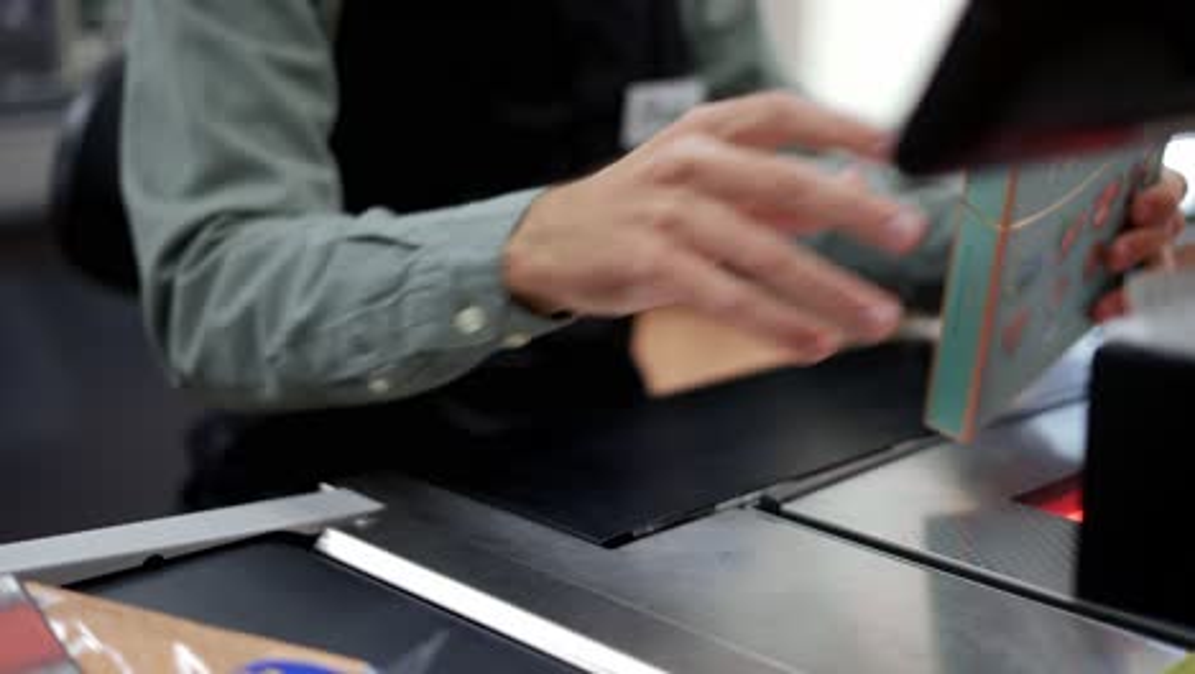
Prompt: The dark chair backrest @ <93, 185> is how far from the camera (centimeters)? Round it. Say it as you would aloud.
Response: one hundred nineteen centimetres

